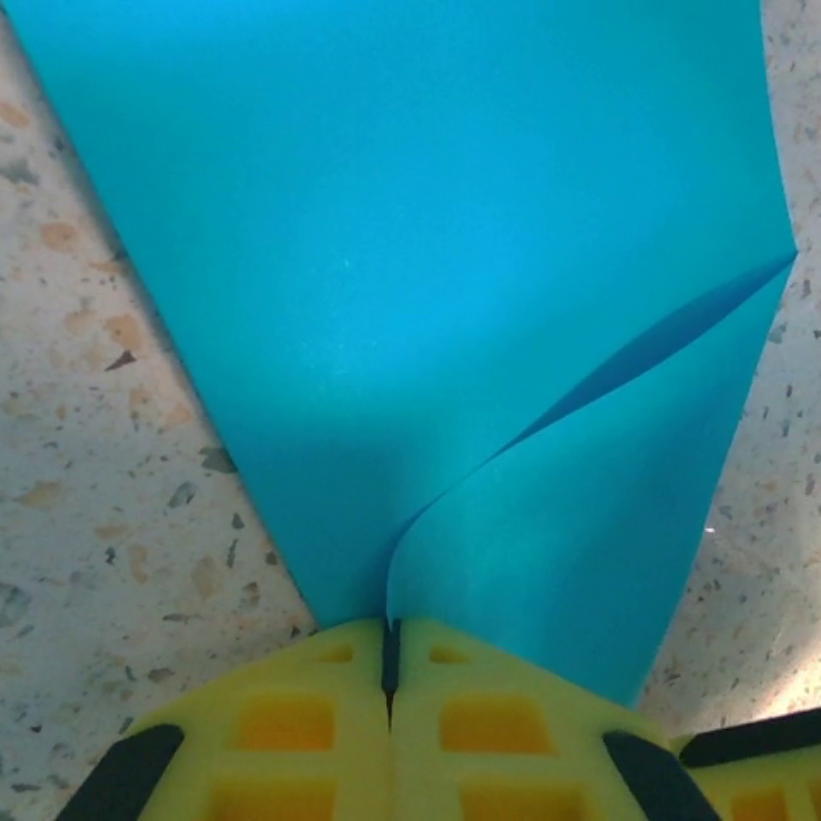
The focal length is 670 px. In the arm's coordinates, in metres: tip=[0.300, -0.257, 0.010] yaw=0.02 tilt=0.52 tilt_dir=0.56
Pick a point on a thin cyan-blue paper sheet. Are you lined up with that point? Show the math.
Thin cyan-blue paper sheet: pixel (460, 248)
Spot straight below the gripper: (386, 648)
Gap right in the image ~ 0.010 m
Gap up in the image ~ 0.055 m
Image right, in the arm's axes = (cos(yaw), sin(yaw)) = (cos(0.02), sin(0.02)) = (1.000, 0.020)
Image up, in the arm's axes = (-sin(yaw), cos(yaw)) = (-0.020, 1.000)
Move = gap right * image right + gap up * image up = 0.010 * (1.000, 0.020) + 0.055 * (-0.020, 1.000) = (0.009, 0.055) m
New position = tip + move = (0.300, -0.257) + (0.009, 0.055) = (0.309, -0.202) m
Distance to move = sqrt(0.009**2 + 0.055**2) = 0.056 m
Lined up (within 0.02 m)? 0.056 >= 0.02, so no
